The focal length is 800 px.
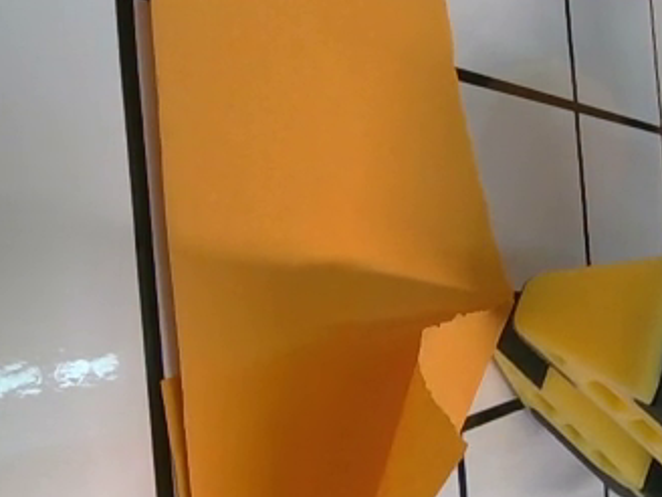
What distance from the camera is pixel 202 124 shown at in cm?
15.7

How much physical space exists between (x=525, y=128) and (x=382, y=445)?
12.7 cm

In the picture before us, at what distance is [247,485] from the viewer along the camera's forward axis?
0.511 feet

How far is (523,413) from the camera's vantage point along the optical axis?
0.248m

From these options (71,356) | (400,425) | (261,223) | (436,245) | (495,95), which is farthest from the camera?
(495,95)

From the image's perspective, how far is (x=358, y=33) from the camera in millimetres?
198

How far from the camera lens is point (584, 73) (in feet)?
1.010

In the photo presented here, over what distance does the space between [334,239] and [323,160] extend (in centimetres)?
1.8

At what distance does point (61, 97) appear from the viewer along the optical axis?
0.135 metres

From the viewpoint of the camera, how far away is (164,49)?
151 millimetres

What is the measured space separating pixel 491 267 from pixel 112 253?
12.8 centimetres

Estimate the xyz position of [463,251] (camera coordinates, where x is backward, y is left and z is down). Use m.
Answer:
(-0.225, -0.037, 0.001)

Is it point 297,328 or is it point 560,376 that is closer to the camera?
point 297,328

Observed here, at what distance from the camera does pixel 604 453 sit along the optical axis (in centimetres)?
21.8

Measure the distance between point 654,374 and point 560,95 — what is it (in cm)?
14.8

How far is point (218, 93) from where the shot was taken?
16.1 cm

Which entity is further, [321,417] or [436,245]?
[436,245]

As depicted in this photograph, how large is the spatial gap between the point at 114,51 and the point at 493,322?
0.434 ft

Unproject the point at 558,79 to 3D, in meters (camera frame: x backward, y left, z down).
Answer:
(-0.289, -0.082, -0.061)

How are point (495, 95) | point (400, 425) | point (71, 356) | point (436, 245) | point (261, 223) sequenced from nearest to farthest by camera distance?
point (71, 356), point (261, 223), point (400, 425), point (436, 245), point (495, 95)

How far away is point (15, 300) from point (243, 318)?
0.154ft

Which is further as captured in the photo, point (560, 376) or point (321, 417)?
point (560, 376)

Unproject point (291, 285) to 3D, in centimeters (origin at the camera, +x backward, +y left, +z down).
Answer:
(-17.1, 0.8, 0.8)
